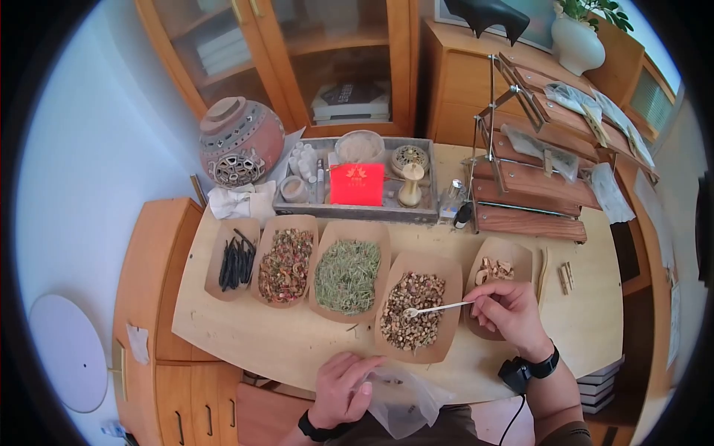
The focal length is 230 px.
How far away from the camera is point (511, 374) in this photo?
22.5 centimetres

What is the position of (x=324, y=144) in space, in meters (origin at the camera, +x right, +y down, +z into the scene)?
(-0.093, -0.195, 0.496)

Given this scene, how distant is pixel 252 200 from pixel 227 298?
0.209 meters

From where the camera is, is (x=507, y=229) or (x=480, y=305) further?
(x=507, y=229)

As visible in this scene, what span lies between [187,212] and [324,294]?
64.1 cm

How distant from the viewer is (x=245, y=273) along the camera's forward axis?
15.56 inches

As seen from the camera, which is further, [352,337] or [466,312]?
[352,337]

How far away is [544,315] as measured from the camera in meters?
0.298

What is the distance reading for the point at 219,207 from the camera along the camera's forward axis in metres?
0.447

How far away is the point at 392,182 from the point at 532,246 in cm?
31.3

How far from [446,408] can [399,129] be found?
770 millimetres

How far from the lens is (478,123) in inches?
13.31

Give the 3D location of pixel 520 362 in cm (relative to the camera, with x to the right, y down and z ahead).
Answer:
(22.8, 19.5, 23.5)

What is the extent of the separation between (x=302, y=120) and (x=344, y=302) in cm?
59.8

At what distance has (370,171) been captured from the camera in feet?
1.310

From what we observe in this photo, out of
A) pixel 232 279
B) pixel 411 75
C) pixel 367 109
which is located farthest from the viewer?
pixel 367 109

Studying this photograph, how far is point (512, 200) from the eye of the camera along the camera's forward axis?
37.6 centimetres

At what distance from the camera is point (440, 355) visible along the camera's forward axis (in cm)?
27.9

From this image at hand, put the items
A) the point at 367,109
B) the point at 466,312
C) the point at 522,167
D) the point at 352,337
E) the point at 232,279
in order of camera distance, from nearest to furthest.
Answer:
the point at 522,167
the point at 466,312
the point at 352,337
the point at 232,279
the point at 367,109

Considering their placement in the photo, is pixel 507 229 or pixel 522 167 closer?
pixel 522 167

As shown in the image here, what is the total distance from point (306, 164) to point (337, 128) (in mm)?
324

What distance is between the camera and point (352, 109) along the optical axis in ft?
2.228

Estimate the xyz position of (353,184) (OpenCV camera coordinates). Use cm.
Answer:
(-2.2, -8.1, 40.7)
